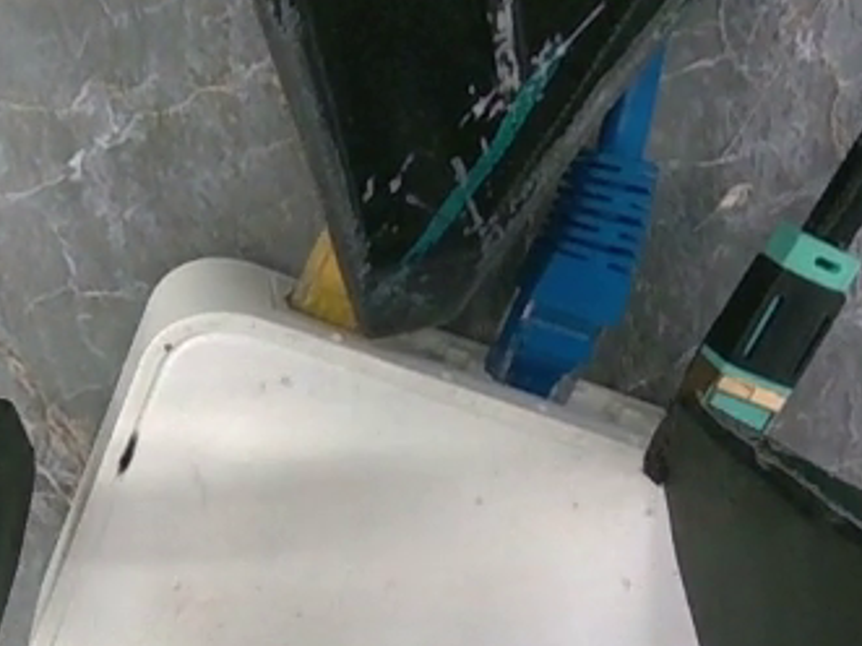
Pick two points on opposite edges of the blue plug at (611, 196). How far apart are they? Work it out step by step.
True size ≈ 4.6 cm
Opposite edges: (533, 391), (660, 77)
Apparent size = √((660 - 533)² + (391 - 77)²) = 339 px
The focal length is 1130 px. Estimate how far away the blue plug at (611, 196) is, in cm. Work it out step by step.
Depth = focal length × true size / apparent size = 1130 × 4.6 / 339 = 15.3 cm
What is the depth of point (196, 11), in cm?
15.3
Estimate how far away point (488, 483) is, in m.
0.15
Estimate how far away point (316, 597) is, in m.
0.15
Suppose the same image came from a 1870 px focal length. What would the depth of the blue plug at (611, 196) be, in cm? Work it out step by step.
Depth = focal length × true size / apparent size = 1870 × 4.6 / 339 = 25.4 cm
